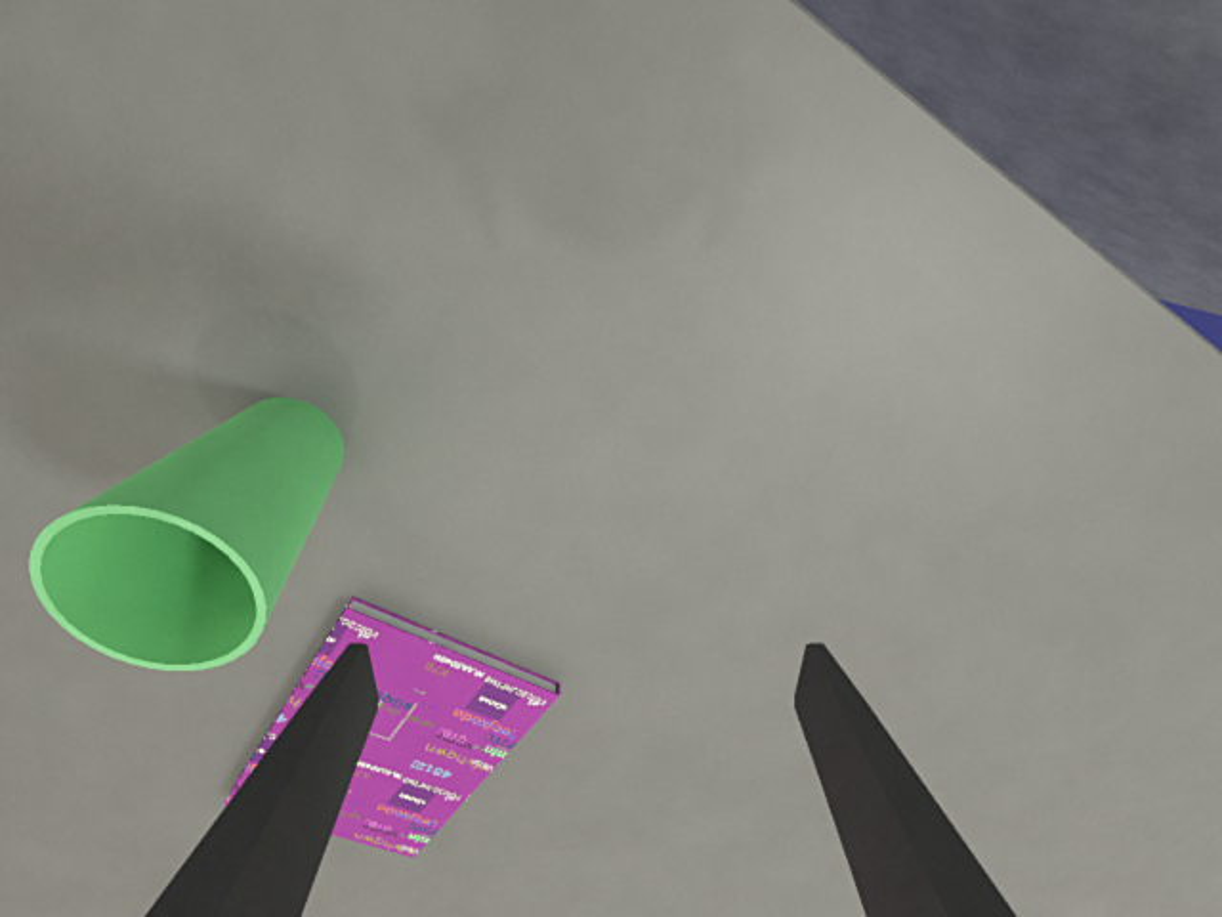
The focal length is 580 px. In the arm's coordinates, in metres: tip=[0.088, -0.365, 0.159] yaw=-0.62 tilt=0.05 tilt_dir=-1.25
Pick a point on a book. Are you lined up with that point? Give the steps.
Book: pixel (419, 725)
Spot straight below the gripper: (575, 359)
Offset right in the picture ≈ -0.104 m
Offset up in the picture ≈ -0.246 m
Picture right, in the arm's axes = (cos(yaw), sin(yaw)) = (cos(-0.62), sin(-0.62)) = (0.814, -0.581)
Picture up, in the arm's axes = (-sin(yaw), cos(yaw)) = (0.581, 0.814)
Move = offset right × picture right + offset up × picture up = -0.104 × (0.814, -0.581) + (-0.246) × (0.581, 0.814) = (-0.228, -0.140) m
Target = tip + move = (0.088, -0.365) + (-0.228, -0.140) = (-0.140, -0.505) m
Length of the move = √((-0.228)² + (-0.140)²) = 0.268 m
Lined up (within 0.02 m)? 0.268 ≥ 0.02, so no
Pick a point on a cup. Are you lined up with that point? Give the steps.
Cup: pixel (170, 570)
Spot straight below the gripper: (575, 359)
Offset right in the picture ≈ -0.164 m
Offset up in the picture ≈ -0.063 m
Picture right, in the arm's axes = (cos(yaw), sin(yaw)) = (cos(-0.62), sin(-0.62)) = (0.814, -0.581)
Picture up, in the arm's axes = (-sin(yaw), cos(yaw)) = (0.581, 0.814)
Move = offset right × picture right + offset up × picture up = -0.164 × (0.814, -0.581) + (-0.063) × (0.581, 0.814) = (-0.170, 0.044) m
Target = tip + move = (0.088, -0.365) + (-0.170, 0.044) = (-0.082, -0.321) m
Length of the move = √((-0.170)² + 0.044²) = 0.176 m
Lined up (within 0.02 m)? 0.176 ≥ 0.02, so no
